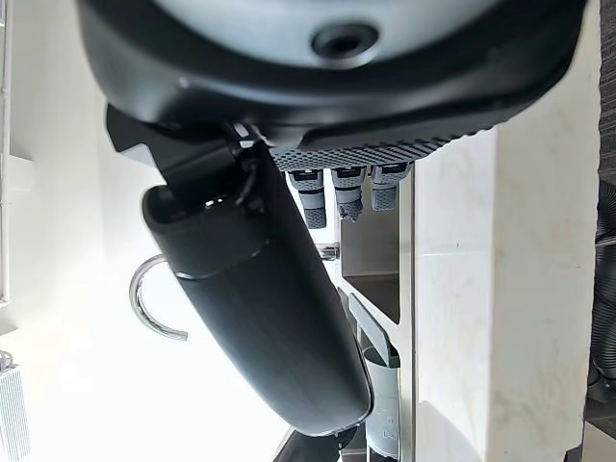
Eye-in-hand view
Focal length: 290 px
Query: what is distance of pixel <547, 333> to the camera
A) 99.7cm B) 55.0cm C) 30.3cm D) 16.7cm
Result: D
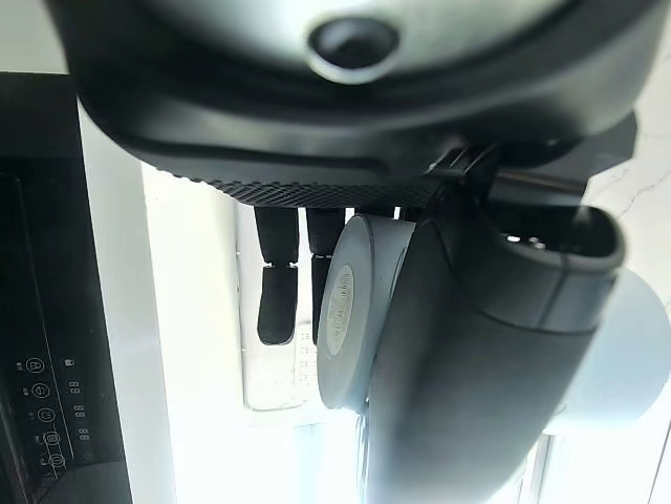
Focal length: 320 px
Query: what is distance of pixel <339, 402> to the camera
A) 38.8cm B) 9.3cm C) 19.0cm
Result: B
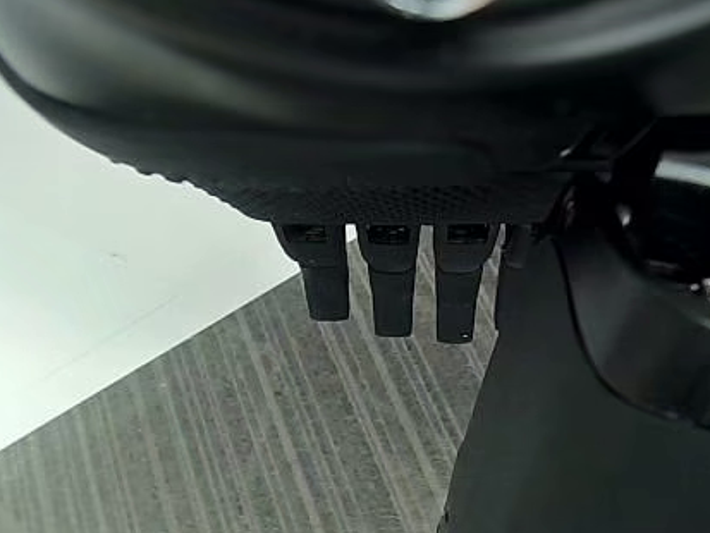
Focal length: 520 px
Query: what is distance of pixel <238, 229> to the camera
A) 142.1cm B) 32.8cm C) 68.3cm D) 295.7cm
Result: C
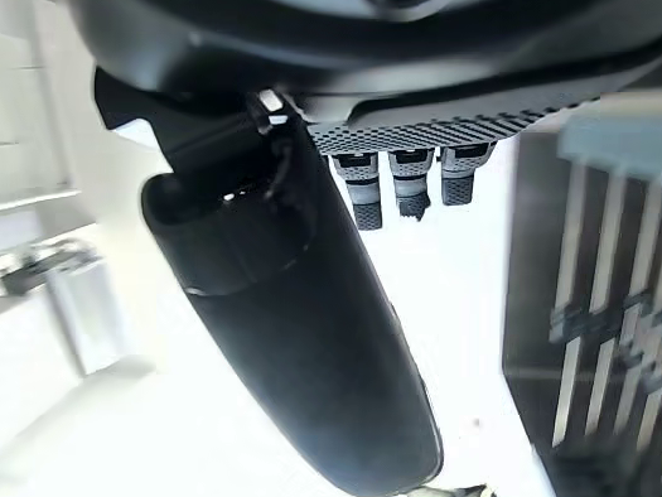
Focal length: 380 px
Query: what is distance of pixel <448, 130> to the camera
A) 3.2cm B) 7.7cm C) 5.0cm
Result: B
